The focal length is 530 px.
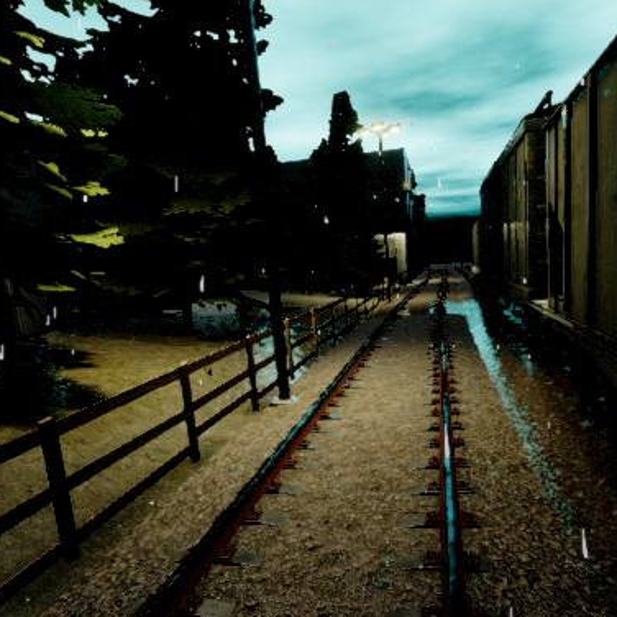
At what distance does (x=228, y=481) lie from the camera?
20.4 ft

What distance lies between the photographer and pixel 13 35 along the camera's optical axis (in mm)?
9524

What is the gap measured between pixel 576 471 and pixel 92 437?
6337 millimetres

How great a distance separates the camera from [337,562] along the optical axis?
422 cm

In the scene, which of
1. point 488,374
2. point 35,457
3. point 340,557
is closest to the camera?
point 340,557

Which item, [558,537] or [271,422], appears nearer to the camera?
[558,537]

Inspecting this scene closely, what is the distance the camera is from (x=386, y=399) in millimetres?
9270

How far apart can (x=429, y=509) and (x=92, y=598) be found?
307 cm

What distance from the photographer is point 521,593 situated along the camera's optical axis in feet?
11.6

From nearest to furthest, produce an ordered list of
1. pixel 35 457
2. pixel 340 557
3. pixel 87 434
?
pixel 340 557 < pixel 35 457 < pixel 87 434

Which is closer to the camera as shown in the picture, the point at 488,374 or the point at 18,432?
the point at 18,432

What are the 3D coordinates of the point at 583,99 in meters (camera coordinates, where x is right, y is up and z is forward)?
(3.31, 2.46, 6.38)

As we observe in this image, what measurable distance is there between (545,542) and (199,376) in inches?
339

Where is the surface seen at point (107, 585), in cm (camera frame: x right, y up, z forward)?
(-170, -237, 435)

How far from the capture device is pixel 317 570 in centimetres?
413

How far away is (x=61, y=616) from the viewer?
13.2ft

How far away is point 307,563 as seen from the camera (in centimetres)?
424

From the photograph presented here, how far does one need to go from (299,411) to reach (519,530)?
4.99m

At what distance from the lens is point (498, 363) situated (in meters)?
11.7

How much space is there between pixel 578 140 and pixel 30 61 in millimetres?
9196

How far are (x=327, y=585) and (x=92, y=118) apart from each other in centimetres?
848

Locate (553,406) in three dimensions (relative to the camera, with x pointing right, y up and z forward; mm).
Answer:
(3867, -1566, 7879)

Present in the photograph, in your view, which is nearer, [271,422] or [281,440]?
[281,440]
